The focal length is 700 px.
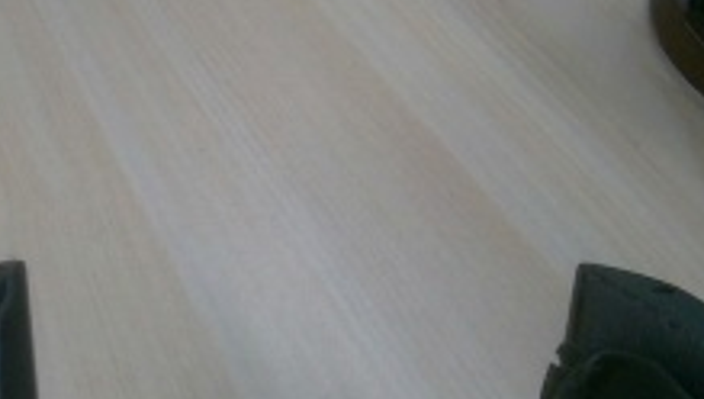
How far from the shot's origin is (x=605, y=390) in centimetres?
9.0

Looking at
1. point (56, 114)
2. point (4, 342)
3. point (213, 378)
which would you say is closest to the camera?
point (4, 342)

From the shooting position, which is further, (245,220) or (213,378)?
(245,220)

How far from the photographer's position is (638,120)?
21.0cm

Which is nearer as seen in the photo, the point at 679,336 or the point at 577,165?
the point at 679,336

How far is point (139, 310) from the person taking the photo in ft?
0.51

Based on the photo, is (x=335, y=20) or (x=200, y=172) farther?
(x=335, y=20)

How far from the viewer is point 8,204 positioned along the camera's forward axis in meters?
0.17

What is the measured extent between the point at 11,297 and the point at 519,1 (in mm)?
198

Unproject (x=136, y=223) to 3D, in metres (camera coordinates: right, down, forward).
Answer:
(-0.055, 0.006, 0.171)

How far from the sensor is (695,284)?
0.583 ft

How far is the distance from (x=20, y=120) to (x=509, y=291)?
0.453ft

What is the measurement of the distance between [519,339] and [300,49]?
0.352 ft

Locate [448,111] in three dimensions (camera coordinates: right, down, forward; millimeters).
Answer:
(26, -24, 206)

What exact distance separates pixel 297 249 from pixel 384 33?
85 mm

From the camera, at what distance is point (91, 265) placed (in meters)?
0.16

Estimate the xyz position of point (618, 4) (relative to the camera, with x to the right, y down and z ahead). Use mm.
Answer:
(82, -61, 242)

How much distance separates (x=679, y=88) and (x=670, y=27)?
0.02m

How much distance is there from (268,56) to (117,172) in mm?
61

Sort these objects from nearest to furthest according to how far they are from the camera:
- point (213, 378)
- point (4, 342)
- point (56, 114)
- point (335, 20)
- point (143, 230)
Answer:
1. point (4, 342)
2. point (213, 378)
3. point (143, 230)
4. point (56, 114)
5. point (335, 20)

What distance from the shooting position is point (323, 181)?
186mm

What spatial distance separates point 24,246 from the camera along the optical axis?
6.40 inches

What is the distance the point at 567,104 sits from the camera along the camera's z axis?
0.21m
